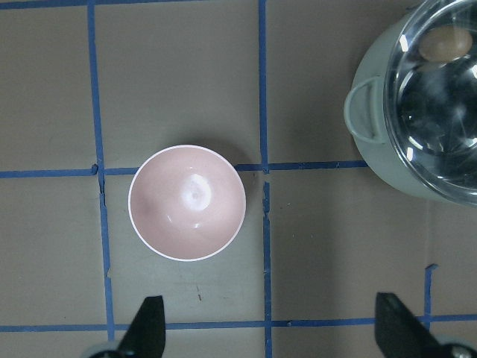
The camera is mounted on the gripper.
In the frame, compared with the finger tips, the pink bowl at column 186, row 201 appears higher.
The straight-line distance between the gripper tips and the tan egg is 41cm.
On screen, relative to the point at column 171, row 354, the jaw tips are higher.
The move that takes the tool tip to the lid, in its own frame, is 23cm to the right, 16cm up and 30cm forward.
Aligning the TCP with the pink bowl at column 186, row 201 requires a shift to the left.
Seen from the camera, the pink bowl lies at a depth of 50cm.
